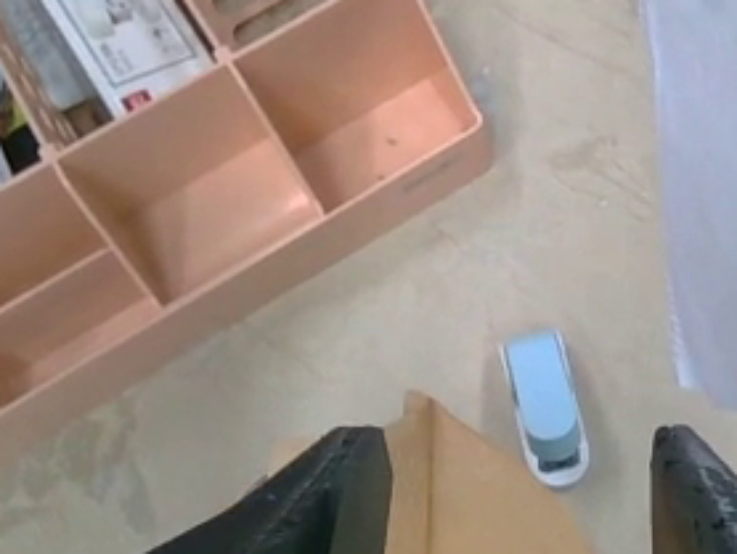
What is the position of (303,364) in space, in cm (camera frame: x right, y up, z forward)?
(-2.8, -4.0, 48.5)

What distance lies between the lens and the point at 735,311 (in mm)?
155

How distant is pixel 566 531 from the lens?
0.866 feet

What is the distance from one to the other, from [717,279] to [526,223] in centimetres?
33.0

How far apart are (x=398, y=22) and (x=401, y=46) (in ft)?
0.057

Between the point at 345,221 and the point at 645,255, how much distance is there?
5.45 inches

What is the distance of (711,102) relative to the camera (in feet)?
0.488

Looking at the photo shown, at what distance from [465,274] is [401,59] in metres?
0.107

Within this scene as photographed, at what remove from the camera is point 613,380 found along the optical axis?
452 millimetres

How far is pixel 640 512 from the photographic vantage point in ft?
1.407

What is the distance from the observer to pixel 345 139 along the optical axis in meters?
0.518

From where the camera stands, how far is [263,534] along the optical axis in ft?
0.336

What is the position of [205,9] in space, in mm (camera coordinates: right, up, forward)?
(-82, 140, 562)

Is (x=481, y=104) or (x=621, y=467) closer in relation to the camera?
(x=621, y=467)

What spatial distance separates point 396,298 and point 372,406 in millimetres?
52

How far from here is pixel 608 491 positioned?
0.435 m

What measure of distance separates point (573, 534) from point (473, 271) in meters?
0.231

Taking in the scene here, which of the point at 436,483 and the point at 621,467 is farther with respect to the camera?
the point at 621,467

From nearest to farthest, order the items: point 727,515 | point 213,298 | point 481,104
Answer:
point 727,515 < point 213,298 < point 481,104

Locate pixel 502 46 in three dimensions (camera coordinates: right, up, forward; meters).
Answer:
(0.069, 0.118, 0.525)

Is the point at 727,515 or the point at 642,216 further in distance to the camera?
the point at 642,216

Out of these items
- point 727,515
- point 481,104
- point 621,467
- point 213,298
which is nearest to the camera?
point 727,515

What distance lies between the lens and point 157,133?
46.0cm
